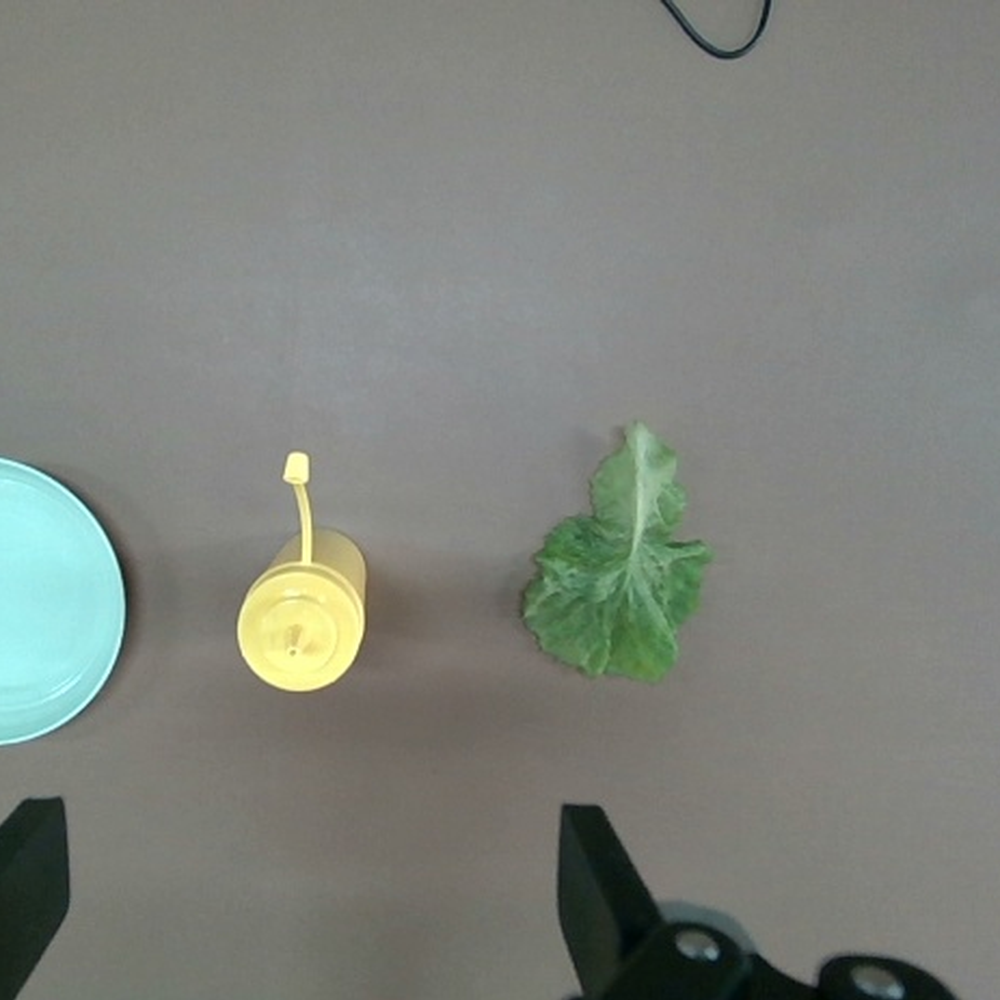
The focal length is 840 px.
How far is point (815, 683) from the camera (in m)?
0.575
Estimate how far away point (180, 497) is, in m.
0.572
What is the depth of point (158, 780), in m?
0.595
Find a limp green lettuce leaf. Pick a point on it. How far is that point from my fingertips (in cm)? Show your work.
Where the fingertips would meet: pixel (321, 826), depth ≈ 16.4 cm
Limp green lettuce leaf: pixel (614, 588), depth ≈ 55.6 cm
Forward = object depth - fingertip depth = 55.6 - 16.4 = 39.2 cm
Right of the fingertips ≈ 16.9 cm
Down from the fingertips ≈ -1.6 cm
Distance = √(forward² + right² + down²) = √(39.2² + 16.9² + (-1.6)²) = 42.7 cm
